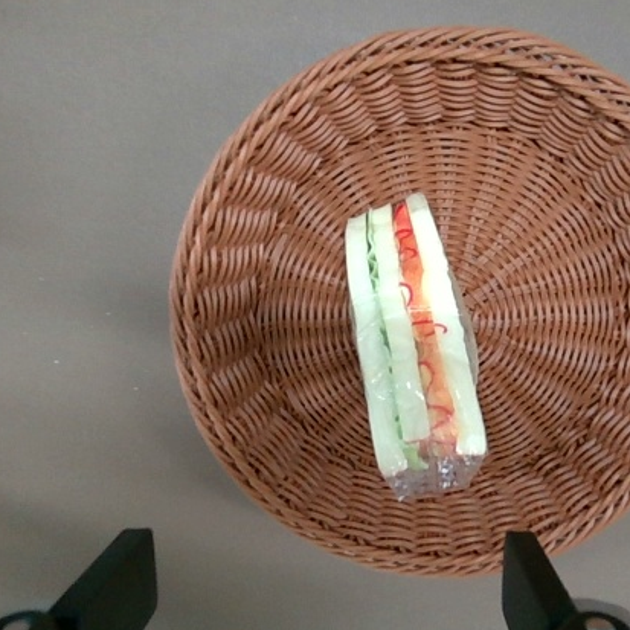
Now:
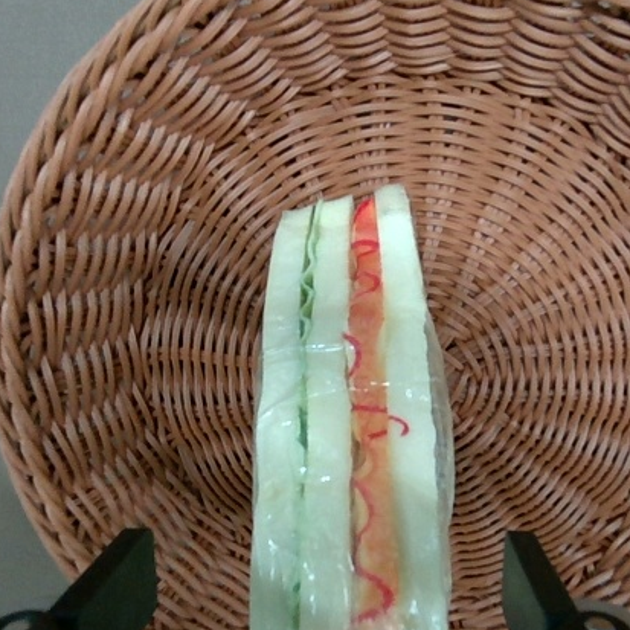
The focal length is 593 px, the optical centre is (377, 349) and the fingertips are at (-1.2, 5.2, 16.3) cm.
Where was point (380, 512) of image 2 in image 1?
[437, 372]
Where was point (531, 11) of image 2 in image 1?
[488, 80]
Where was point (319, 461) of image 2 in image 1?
[398, 352]
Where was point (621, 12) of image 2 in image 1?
[540, 76]
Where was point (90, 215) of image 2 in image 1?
[229, 236]
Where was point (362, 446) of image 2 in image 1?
[421, 343]
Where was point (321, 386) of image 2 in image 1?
[391, 313]
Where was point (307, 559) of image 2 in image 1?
[400, 403]
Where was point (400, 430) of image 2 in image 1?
[442, 331]
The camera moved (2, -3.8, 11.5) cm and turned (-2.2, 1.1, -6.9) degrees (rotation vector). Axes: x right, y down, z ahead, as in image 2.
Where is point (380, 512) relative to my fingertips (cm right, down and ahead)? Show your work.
Match in image 1: (437, 372)
Lens distortion: small
Corrected for the turn = (437, 372) rotated by (2.2, -1.1, 6.9) degrees = (424, 356)
Parallax in y = 356 - 512 = -156 px
Pixels from centre = 356 - 349 = 7 px
Depth = (focal length × move down - pixels from centre × move ahead) / parallax = (593 × (-3.8) - 7 × 11.5) / (-156) = (-2253.4 - 80.5) / (-156) = -2333.9 / (-156) = 15.0 cm
Right of the camera = (x - centre x) × depth / focal length = (380 - 377) × 15.0 / 593 = 0.1 cm
Down from the camera = (y - centre y) × depth / focal length = (512 - 349) × 15.0 / 593 = 4.1 cm
From the fingertips = (right, down, depth) - fingertips = (0.1, 4.1, 15.0) - (-1.2, 5.2, 16.3) = (1.3, -1.1, -1.3) cm
Would closing now pinch that exact spot? maybe
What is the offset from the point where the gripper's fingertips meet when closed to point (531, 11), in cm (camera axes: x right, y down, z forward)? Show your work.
Match in image 1: (488, 80)
Lens distortion: small
Corrected for the turn = (488, 80) rotated by (2.2, -1.1, 6.9) degrees = (511, 68)
Parallax in y = 68 - 11 = 57 px
Pixels from centre = 68 - 349 = -281 px
Depth = (focal length × move down - pixels from centre × move ahead) / parallax = (593 × (-3.8) - (-281) × 11.5) / 57 = (-2253.4 - (-3231.5)) / 57 = 978.1 / 57 = 17.2 cm
Right of the camera = (x - centre x) × depth / focal length = (531 - 377) × 17.2 / 593 = 4.5 cm
Down from the camera = (y - centre y) × depth / focal length = (11 - 349) × 17.2 / 593 = -9.8 cm
From the fingertips = (right, down, depth) - fingertips = (4.5, -9.8, 17.2) - (-1.2, 5.2, 16.3) = (5.7, -15.0, 0.9) cm
Would closing now pinch that exact spot? no
